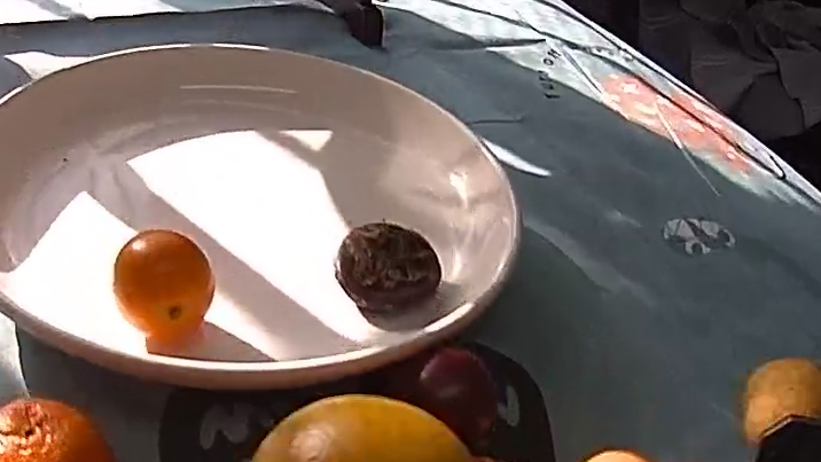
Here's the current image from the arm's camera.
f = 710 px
Q1. quick one: does the small tan round fruit at <786, 389> move right or left to get to the dark fruit at <391, 271>?
A) right B) left
A1. B

Q2. So if the white plate at <257, 151> were to go to where the dark fruit at <391, 271> is, what's that move in the camera's left/right, up/down and forward/back?
A) left by 66 millimetres, up by 68 millimetres and back by 88 millimetres B) left by 66 millimetres, down by 68 millimetres and back by 88 millimetres C) right by 66 millimetres, down by 68 millimetres and back by 88 millimetres D) right by 66 millimetres, up by 68 millimetres and back by 88 millimetres
A2. C

Q3. Is the dark fruit at <391, 271> narrow enough for gripper fingers that max out at 18 millimetres?
A) No B) Yes
A3. A

Q4. Judging by the image, which way, down or up, should the dark fruit at <391, 271> go to reach the small tan round fruit at <786, 389>?
A) down B) up
A4. A

Q5. Camera-relative depth: does the small tan round fruit at <786, 389> move closer or farther to get to the dark fruit at <391, 271>?
A) closer B) farther
A5. B

